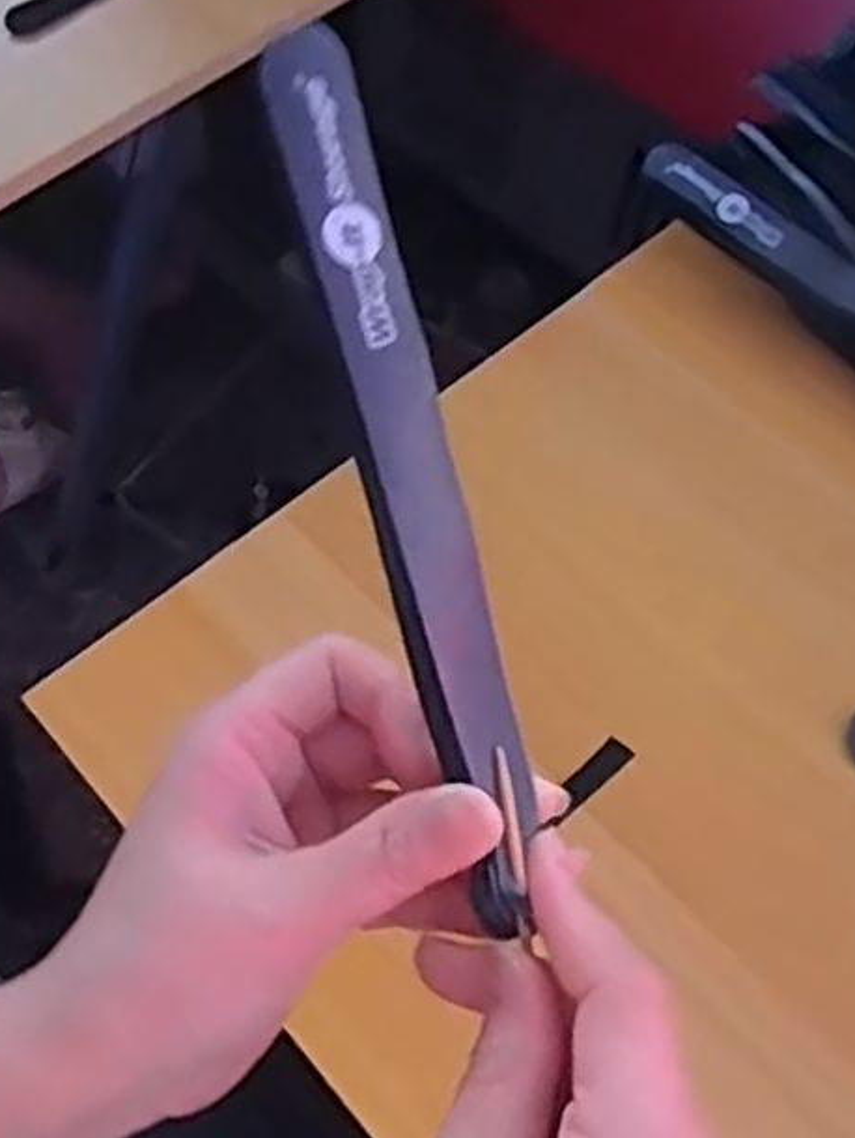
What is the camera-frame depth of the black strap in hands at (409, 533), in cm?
25.4
